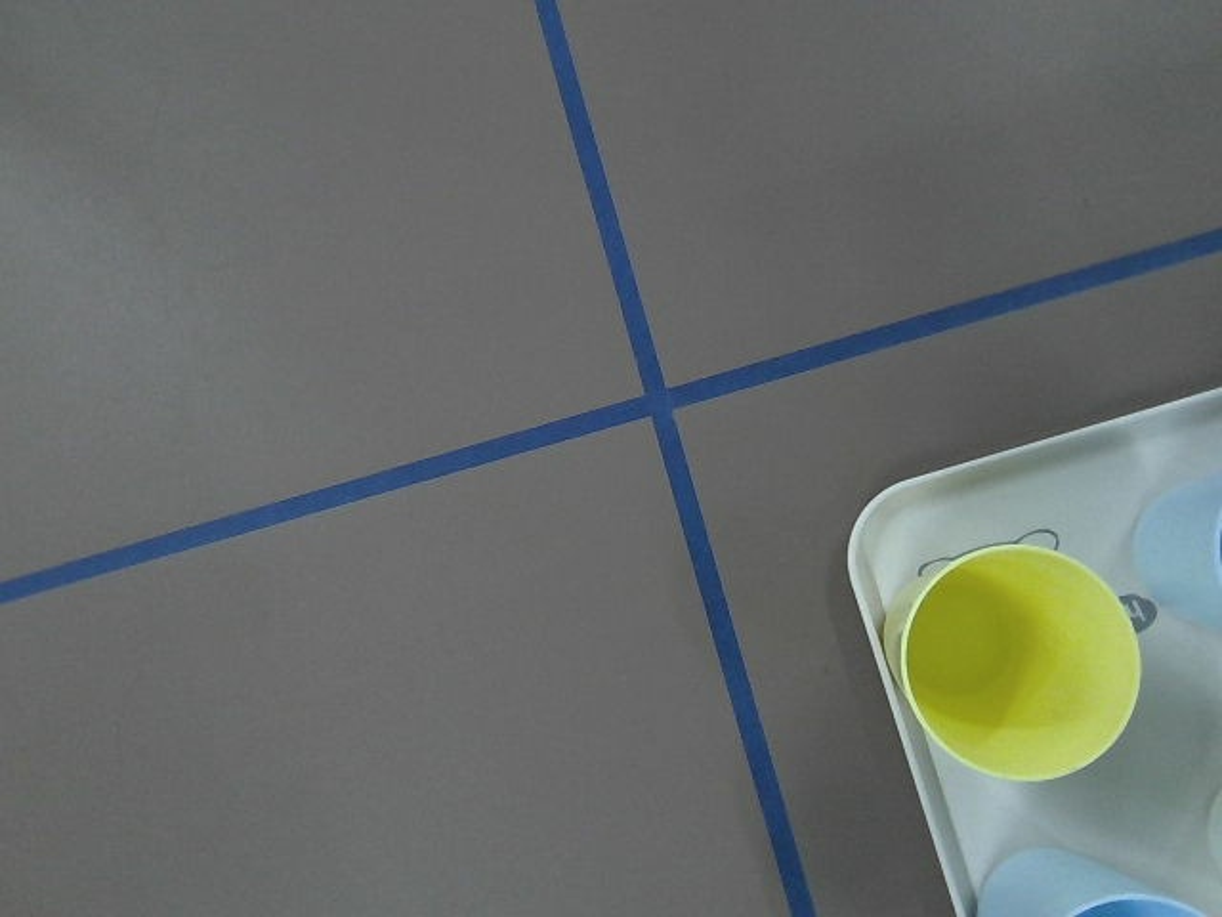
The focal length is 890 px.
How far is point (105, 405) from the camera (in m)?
0.427
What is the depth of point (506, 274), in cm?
41.4
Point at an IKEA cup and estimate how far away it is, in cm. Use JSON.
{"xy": [1177, 539], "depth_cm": 35.8}
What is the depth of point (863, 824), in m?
0.372
